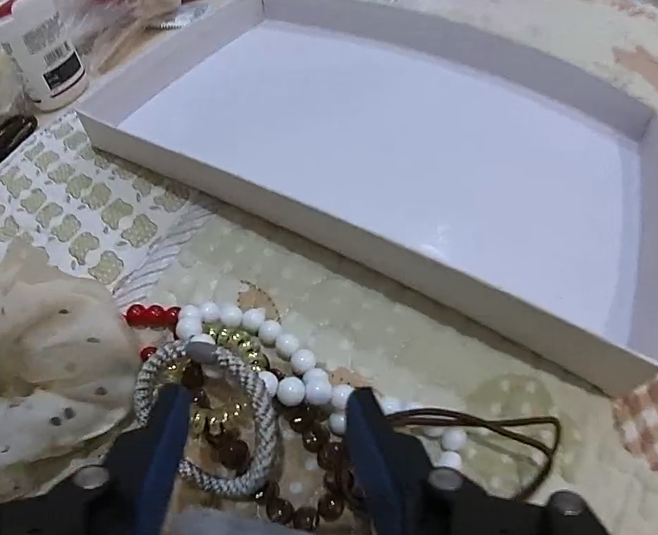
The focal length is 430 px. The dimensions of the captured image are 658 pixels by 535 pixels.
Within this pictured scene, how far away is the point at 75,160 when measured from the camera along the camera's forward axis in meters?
0.24

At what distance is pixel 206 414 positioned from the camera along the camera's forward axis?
14.2 cm

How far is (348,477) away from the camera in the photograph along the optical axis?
0.13 meters

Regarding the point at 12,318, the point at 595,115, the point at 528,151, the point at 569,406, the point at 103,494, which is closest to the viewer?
the point at 103,494

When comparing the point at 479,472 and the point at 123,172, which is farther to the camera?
the point at 123,172

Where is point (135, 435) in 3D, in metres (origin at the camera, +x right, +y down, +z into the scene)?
(-0.044, 0.039, 0.086)

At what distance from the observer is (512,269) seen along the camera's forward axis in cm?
18.4

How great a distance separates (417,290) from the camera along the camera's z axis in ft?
0.58

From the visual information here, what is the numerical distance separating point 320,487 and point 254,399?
1.72 inches

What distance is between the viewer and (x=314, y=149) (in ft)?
0.76

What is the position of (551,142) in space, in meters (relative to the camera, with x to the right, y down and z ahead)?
(0.143, -0.078, 0.237)

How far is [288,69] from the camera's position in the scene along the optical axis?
28.4 cm

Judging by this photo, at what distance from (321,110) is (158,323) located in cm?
16.0

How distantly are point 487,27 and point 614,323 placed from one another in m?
0.30

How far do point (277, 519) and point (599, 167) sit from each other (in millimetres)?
260

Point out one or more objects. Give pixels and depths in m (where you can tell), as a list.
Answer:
- shallow white tray [318,220]: 0.172 m
- grey-white braided hair tie [265,438]

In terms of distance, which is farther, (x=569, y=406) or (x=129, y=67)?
(x=129, y=67)

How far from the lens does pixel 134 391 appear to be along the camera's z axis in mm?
144
